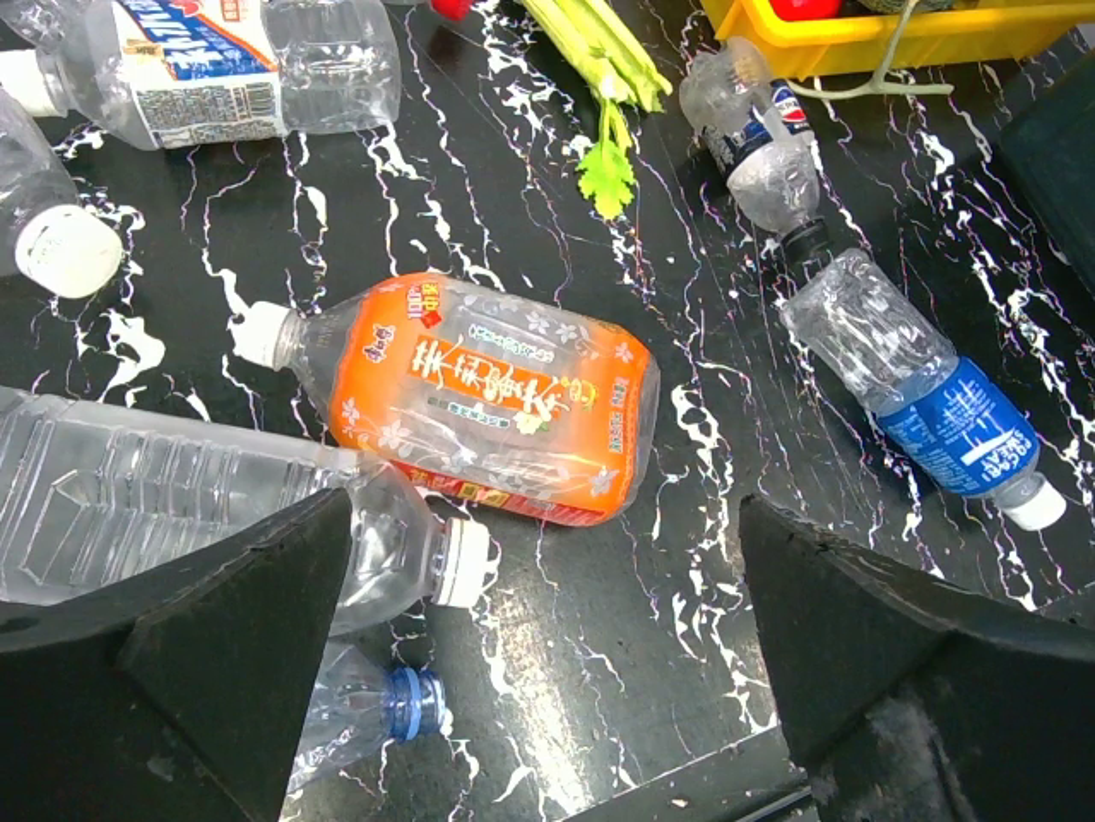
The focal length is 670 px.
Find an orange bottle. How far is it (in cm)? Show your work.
Location: (497, 398)
Edge pixels: (241, 327), (651, 443)
Size in the image = sqrt((651 - 241)^2 + (443 - 327)^2) = 426 px
Actual size ≈ 20.4 cm
Distance = focal length * actual size / size in the image = 670 * 20.4 / 426 = 32.1 cm
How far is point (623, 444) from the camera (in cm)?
31.3
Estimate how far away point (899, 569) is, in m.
0.10
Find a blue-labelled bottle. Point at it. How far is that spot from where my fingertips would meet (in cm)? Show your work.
Where the fingertips would meet: at (541, 504), depth ≈ 14.9 cm
Blue-labelled bottle: at (933, 394), depth ≈ 39.9 cm
Ahead = object depth - fingertip depth = 39.9 - 14.9 = 25.0 cm
Right of the fingertips ≈ 23.3 cm
Down from the fingertips ≈ -3.3 cm
Total distance = sqrt(ahead^2 + right^2 + down^2) = sqrt(25.0^2 + 23.3^2 + (-3.3)^2) = 34.3 cm
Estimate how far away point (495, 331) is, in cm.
31.6
